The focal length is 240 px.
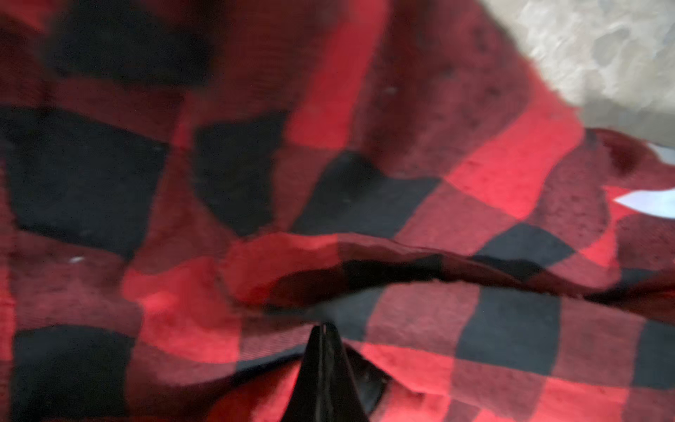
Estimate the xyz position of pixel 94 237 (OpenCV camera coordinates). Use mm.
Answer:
(-74, 10, 76)

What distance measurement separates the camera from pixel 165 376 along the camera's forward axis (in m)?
0.091

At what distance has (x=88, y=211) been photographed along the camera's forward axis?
0.234 ft

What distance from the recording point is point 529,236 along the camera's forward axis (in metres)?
0.085

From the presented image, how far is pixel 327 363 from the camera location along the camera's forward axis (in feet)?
0.240

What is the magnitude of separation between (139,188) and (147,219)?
1.0 cm

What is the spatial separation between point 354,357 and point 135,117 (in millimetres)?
116

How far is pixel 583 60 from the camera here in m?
0.090

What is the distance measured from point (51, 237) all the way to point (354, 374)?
0.121m

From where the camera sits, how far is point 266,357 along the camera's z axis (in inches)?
3.79

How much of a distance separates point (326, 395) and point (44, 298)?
9.2 cm

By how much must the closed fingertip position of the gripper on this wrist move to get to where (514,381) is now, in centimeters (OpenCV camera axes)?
(7.7, 1.6, 0.0)

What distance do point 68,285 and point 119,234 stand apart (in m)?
0.022

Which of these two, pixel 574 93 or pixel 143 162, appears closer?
pixel 143 162

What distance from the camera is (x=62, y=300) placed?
0.076 metres

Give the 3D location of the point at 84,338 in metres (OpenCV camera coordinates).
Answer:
(-0.083, 0.044, 0.081)

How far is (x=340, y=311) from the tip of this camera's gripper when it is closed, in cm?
1.3

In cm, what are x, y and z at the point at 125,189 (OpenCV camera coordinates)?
(-6.1, -0.4, 7.2)

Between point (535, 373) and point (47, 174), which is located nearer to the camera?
point (47, 174)

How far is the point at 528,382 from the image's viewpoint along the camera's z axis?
93 millimetres

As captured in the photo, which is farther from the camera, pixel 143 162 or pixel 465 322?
pixel 465 322

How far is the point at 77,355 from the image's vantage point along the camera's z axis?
81 mm

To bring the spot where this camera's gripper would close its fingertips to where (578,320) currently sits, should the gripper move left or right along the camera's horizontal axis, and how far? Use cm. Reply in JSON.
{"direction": "right", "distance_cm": 9.7}

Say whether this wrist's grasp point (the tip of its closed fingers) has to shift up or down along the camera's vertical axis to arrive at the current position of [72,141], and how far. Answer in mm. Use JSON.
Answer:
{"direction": "up", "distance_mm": 67}

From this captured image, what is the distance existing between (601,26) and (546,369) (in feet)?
0.401
